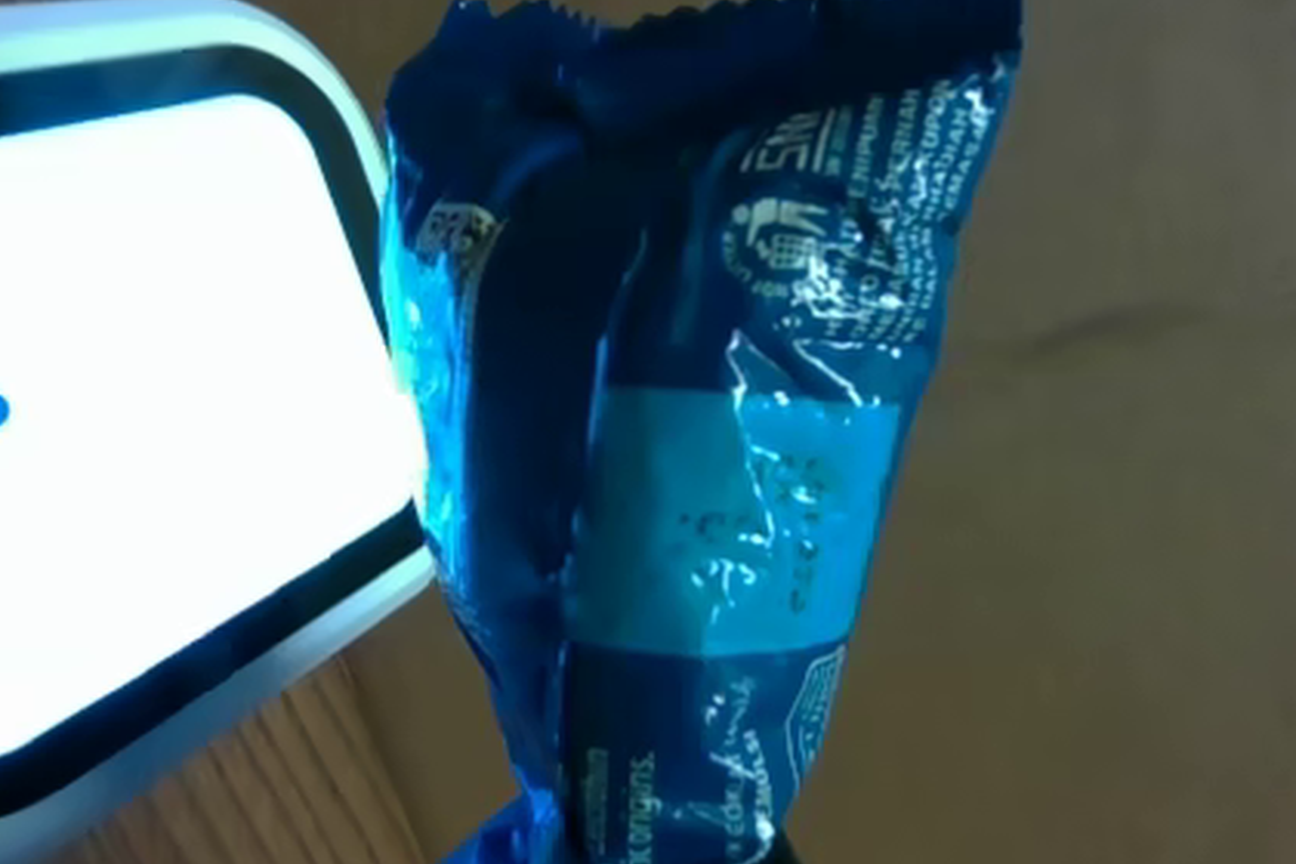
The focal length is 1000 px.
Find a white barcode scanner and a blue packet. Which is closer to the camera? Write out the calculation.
White barcode scanner: at (29, 458), depth ≈ 10.5 cm
Blue packet: at (708, 458), depth ≈ 6.1 cm
Compare the depths: 6.1 < 10.5
Closer: blue packet
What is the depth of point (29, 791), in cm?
10.5
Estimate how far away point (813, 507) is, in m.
0.06
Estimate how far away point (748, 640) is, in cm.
6.4
